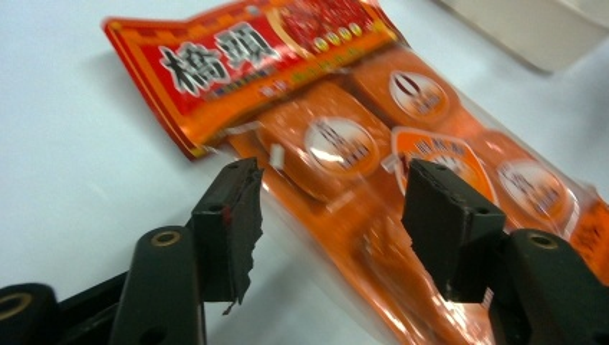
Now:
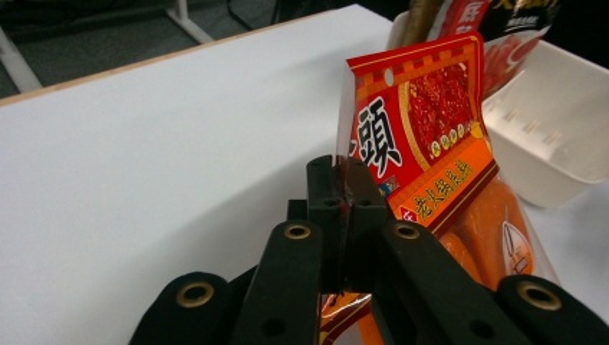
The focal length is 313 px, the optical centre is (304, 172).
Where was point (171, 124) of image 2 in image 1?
out of view
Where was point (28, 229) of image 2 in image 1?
out of view
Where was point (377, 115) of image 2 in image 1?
moved
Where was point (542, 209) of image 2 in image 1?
[548, 73]
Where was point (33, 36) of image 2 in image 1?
out of view
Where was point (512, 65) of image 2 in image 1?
out of view
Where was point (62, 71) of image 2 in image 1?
out of view
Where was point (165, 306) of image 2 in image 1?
on the gripper
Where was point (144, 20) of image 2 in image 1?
out of view
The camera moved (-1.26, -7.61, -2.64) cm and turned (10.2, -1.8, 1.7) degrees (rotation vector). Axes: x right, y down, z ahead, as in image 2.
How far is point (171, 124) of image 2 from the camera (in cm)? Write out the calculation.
Same point in image 1: out of view, so can't triangulate
Estimated depth ≈ 28.9 cm
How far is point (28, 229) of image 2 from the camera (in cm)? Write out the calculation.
Same point in image 1: out of view, so can't triangulate
Estimated depth ≈ 20.5 cm
